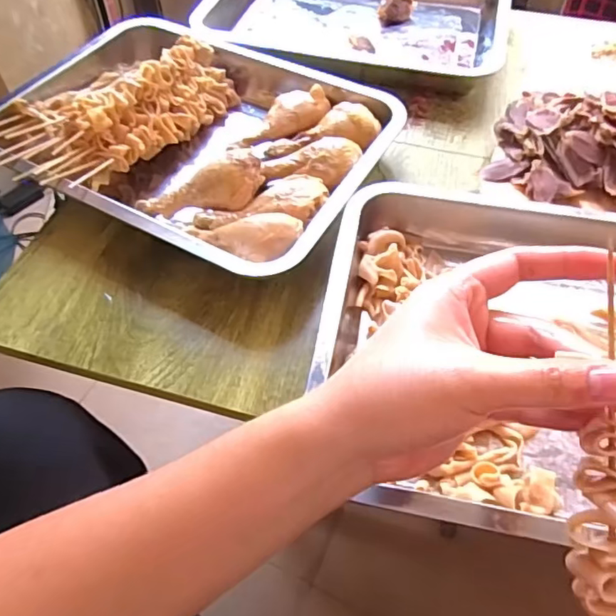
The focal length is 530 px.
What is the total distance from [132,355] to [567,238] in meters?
0.396

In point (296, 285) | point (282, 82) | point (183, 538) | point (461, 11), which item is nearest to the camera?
point (183, 538)

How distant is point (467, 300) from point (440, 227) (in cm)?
27.3

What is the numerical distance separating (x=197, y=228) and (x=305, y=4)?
0.458 m

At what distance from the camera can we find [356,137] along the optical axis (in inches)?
19.53

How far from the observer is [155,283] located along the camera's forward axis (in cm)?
43.4

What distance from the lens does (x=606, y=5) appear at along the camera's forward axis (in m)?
1.222

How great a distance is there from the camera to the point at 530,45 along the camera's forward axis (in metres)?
0.641

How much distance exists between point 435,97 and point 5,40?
954mm

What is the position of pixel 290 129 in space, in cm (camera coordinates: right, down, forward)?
(-1.8, -17.6, 52.1)

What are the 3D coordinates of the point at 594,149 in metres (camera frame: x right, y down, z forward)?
(0.251, -0.139, 0.465)

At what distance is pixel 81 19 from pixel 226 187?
1033 millimetres

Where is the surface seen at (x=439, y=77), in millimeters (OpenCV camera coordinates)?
(149, -263, 602)

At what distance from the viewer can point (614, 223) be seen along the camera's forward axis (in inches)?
18.57

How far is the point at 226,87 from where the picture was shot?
56.6 cm

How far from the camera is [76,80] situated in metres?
0.582

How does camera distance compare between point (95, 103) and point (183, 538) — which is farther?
point (95, 103)

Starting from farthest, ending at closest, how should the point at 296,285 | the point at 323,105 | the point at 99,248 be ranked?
the point at 323,105 > the point at 99,248 > the point at 296,285

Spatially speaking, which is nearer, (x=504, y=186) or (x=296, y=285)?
(x=296, y=285)

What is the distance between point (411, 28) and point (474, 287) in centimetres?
55.6

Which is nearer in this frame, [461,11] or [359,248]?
[359,248]

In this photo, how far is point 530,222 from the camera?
0.502 meters

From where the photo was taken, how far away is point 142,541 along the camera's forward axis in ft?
0.814
